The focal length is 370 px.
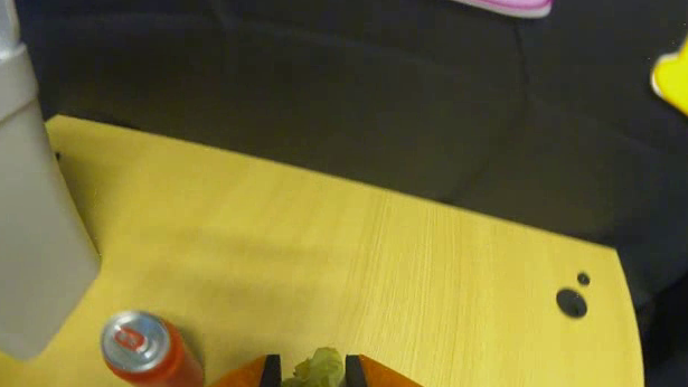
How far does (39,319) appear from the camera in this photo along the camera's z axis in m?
0.237

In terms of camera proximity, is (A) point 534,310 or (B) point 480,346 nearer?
(B) point 480,346

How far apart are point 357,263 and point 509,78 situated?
0.956 feet

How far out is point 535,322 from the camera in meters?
0.384

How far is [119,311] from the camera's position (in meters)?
0.315

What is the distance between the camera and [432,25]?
0.299 m

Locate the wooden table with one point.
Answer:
[426, 289]

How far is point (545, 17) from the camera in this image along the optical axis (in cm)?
25.7

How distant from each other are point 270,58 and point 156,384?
36.9 cm

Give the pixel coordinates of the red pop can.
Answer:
(152, 358)

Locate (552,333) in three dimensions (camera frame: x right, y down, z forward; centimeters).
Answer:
(27.4, 19.5, 37.2)

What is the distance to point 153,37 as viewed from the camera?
0.352 m

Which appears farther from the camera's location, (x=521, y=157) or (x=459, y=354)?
(x=521, y=157)

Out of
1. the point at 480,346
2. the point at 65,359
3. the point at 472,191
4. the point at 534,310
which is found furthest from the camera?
the point at 472,191

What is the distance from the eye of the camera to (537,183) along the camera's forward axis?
435 millimetres

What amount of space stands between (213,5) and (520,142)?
383 mm

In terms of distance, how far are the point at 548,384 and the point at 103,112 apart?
792 millimetres

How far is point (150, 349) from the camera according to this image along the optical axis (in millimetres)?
196

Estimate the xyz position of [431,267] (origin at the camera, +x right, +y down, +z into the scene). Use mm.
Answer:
(111, 103, 432)
